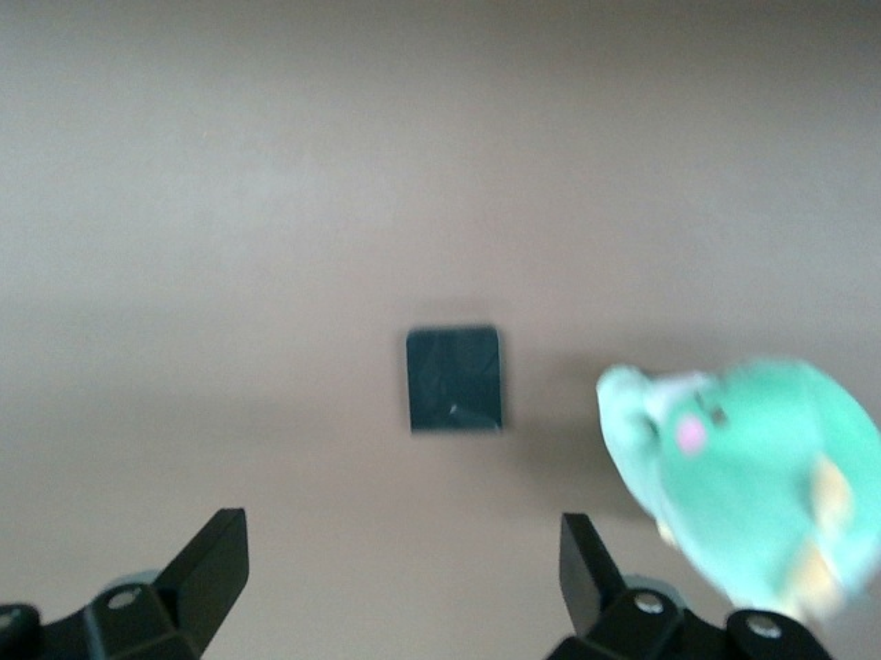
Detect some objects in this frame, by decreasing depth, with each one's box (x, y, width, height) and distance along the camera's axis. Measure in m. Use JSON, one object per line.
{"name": "dark teal square block", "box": [406, 326, 96, 106], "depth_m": 0.421}
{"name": "teal plush toy", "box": [597, 360, 284, 260], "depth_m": 0.248}

